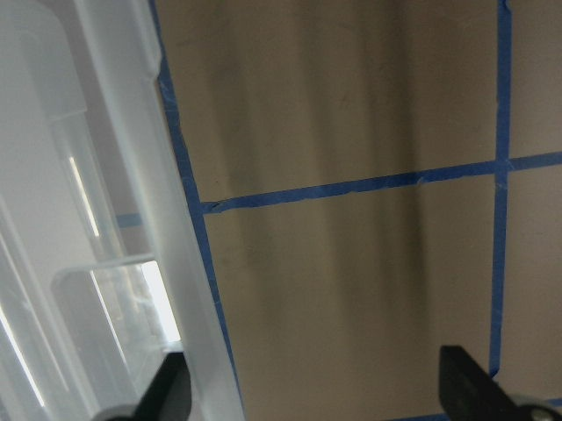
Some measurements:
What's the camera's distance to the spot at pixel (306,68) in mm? 287 millimeters
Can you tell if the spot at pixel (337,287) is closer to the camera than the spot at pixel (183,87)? no
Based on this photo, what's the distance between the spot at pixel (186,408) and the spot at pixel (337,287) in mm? 220 millimeters
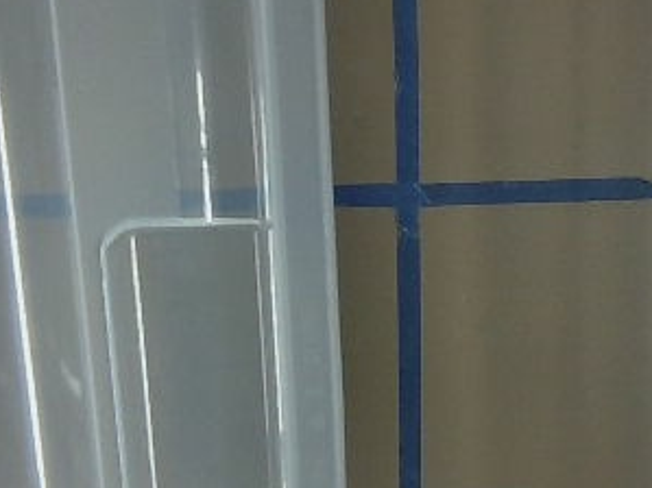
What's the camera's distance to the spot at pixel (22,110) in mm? 419 millimeters
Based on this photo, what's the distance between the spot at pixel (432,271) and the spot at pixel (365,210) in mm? 40 millimeters
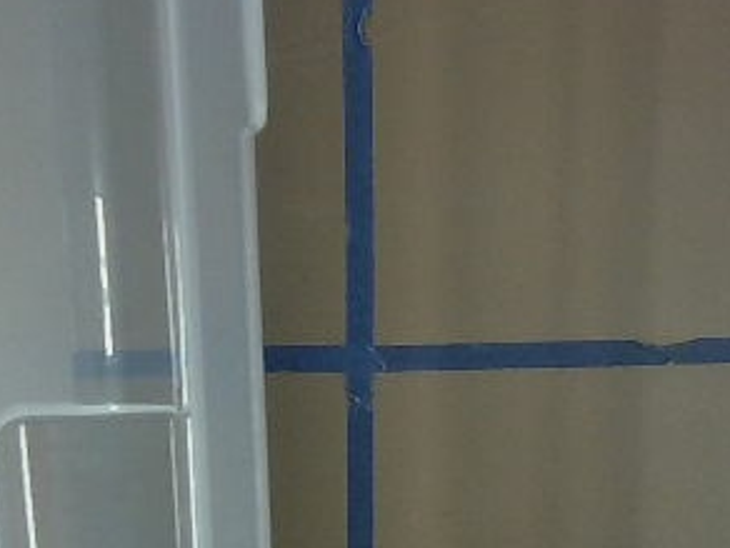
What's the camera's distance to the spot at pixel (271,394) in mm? 419 millimeters
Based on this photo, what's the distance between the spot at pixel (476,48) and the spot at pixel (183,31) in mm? 99 millimeters
